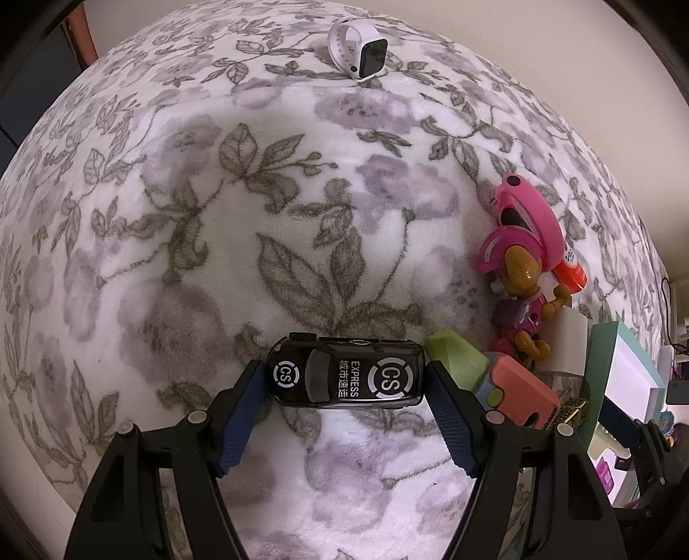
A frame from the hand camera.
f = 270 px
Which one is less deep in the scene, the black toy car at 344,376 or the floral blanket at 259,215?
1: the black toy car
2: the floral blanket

1

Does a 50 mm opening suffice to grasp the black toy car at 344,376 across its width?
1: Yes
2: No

1

